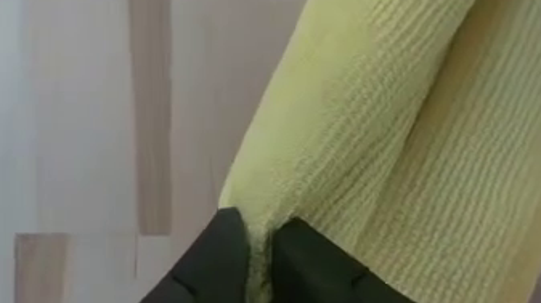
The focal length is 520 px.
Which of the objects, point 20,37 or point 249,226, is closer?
point 249,226

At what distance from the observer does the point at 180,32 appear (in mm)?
136

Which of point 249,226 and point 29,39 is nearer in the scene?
point 249,226

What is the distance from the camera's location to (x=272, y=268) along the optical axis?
0.296 ft

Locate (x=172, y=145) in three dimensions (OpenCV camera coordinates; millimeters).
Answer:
(-26, -2, 134)

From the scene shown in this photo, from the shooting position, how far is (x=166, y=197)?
134 mm

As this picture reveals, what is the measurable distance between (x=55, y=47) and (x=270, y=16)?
5.9 centimetres

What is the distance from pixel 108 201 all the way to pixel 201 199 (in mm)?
25

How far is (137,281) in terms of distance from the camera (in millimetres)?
133

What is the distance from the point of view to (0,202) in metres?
0.134

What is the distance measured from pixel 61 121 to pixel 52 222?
2.8 cm

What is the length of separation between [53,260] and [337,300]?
0.305 feet

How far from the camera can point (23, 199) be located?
0.134 meters

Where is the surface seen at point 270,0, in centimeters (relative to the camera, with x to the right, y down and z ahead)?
(0.0, -3.9, 13.7)

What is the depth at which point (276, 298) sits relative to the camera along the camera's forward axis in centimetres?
9.0

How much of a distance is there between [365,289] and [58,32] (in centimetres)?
10.9

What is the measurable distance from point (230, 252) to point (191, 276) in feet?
0.037

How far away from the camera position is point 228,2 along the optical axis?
0.448ft

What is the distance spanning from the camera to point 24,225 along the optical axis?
134 millimetres

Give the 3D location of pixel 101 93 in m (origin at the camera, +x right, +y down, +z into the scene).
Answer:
(-0.045, -0.016, 0.135)
